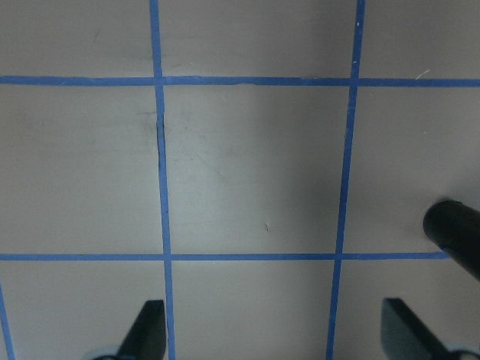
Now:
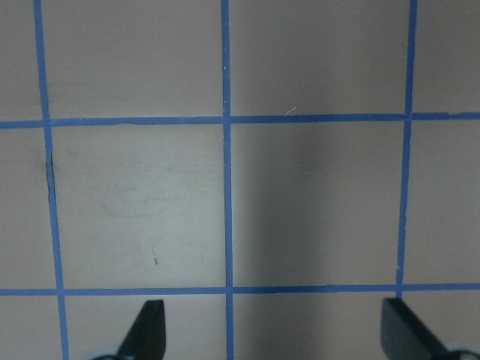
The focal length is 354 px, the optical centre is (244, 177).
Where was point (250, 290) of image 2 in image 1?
[359, 256]
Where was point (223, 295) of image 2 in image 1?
[332, 261]
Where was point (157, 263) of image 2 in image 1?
[267, 229]
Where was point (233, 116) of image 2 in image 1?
[361, 77]
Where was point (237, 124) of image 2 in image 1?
[364, 87]
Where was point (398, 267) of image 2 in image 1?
out of view
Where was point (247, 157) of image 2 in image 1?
[371, 122]
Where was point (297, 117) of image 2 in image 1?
[428, 81]
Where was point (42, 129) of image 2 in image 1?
[153, 87]
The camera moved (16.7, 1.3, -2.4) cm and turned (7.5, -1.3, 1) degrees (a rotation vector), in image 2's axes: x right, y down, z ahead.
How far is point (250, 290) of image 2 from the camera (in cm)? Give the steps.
In image 1: (359, 256)
Lens distortion: small
With the camera's turn undone = (359, 256) rotated by (-7.5, 1.3, -1) degrees = (374, 305)
Parallax in x = 374 - 250 = 124 px
Pixels from centre = 374 - 244 = 130 px
Depth = (focal length * move right - pixels from centre * move ahead) / parallax = (354 * 16.7 - 130 * (-2.4)) / 124 = (5911.8 - (-312)) / 124 = 6223.8 / 124 = 50.2 cm
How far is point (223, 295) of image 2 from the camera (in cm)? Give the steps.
In image 1: (332, 261)
Lens distortion: small
With the camera's turn undone = (332, 261) rotated by (-7.5, 1.3, -1) degrees = (346, 311)
Parallax in x = 346 - 223 = 123 px
Pixels from centre = 346 - 244 = 102 px
Depth = (focal length * move right - pixels from centre * move ahead) / parallax = (354 * 16.7 - 102 * (-2.4)) / 123 = (5911.8 - (-244.8)) / 123 = 6156.6 / 123 = 50.1 cm
